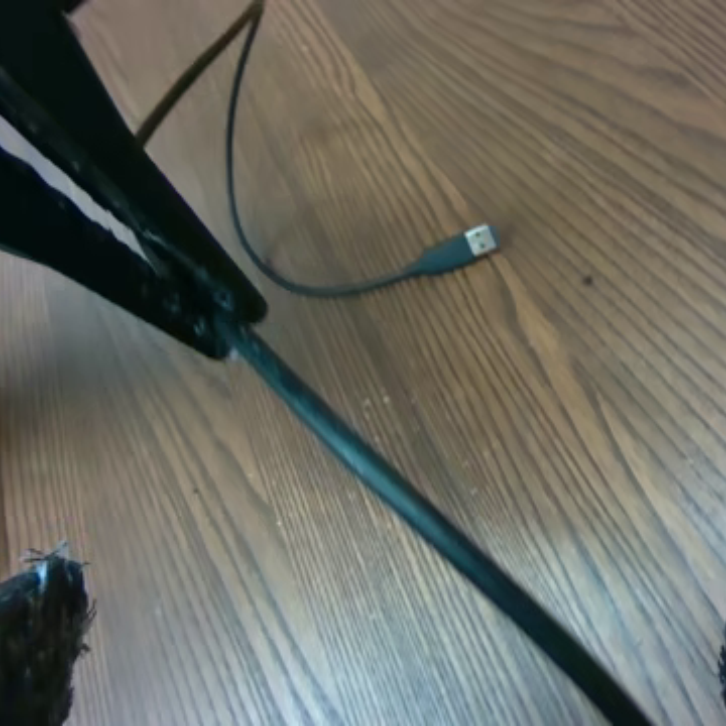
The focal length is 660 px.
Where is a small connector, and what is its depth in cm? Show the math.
Location: (470, 245)
Edge pixels: (410, 273), (495, 235)
Span in pixels = sqrt((495 - 410)**2 + (273 - 235)**2) = 93 px
Physical span ~ 4.7 cm
Depth = focal length * physical span / span in pixels = 660 * 4.7 / 93 = 33.4 cm
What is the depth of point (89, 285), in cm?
9.8
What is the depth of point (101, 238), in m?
0.097
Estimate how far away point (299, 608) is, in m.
0.300
